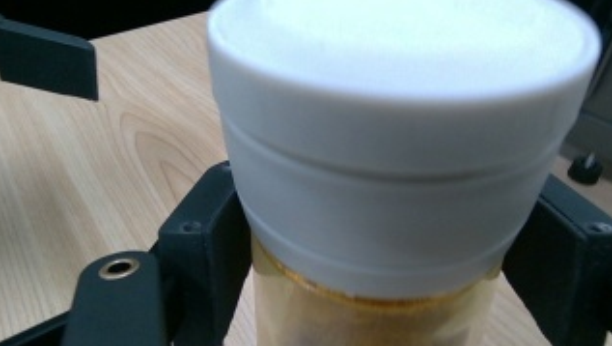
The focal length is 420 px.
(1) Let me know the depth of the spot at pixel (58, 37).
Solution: About 0.17 meters
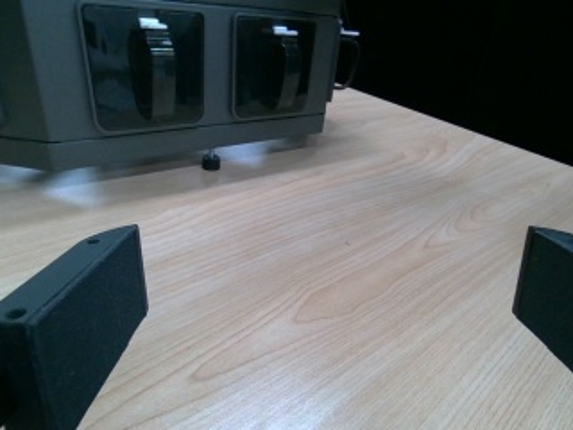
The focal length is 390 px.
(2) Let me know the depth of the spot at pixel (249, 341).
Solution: About 0.19 meters
